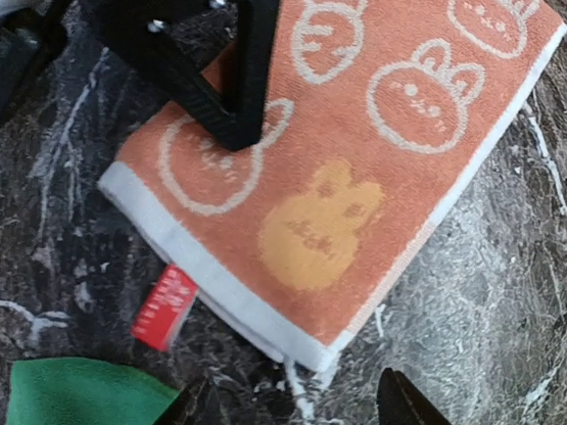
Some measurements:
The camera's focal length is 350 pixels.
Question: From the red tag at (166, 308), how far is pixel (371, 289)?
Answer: 9 cm

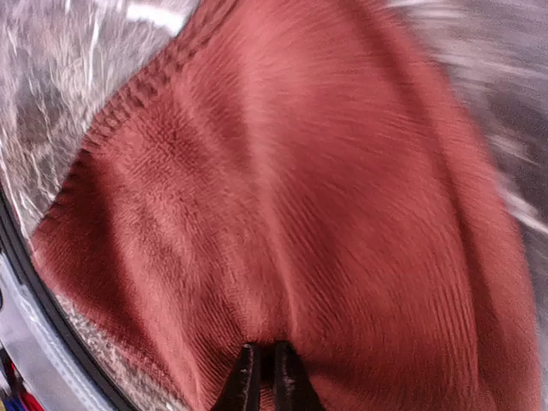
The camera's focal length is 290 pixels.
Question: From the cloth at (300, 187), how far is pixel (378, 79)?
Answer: 4 cm

